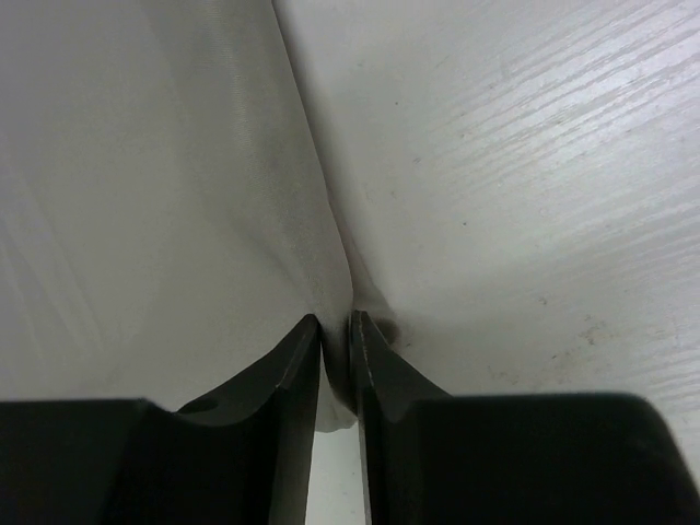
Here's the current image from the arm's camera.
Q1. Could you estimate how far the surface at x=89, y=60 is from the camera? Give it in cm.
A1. 20.9 cm

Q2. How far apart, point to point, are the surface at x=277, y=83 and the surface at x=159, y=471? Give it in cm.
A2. 16.0 cm

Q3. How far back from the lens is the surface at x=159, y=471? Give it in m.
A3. 0.036 m

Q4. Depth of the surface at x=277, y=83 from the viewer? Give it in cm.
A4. 16.8 cm

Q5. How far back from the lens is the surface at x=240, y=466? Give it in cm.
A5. 5.1 cm

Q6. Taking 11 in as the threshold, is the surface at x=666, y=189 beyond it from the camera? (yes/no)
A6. No

